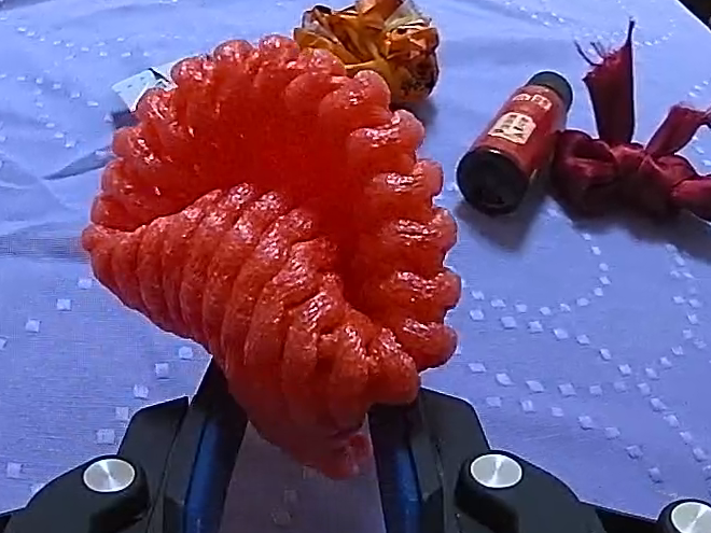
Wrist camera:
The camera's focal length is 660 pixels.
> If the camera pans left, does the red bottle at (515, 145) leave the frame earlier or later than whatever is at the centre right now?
earlier
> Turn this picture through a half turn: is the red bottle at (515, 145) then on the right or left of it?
left
